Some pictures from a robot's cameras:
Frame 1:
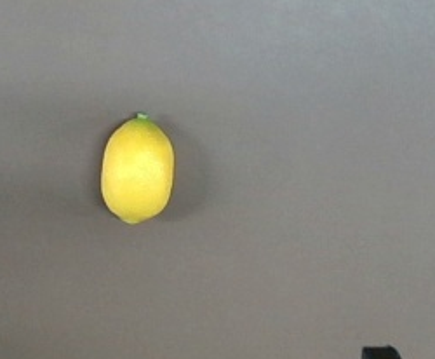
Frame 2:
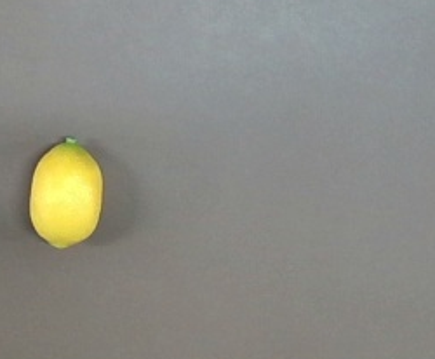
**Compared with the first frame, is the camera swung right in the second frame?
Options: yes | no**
yes

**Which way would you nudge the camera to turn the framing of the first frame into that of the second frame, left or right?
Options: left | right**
right

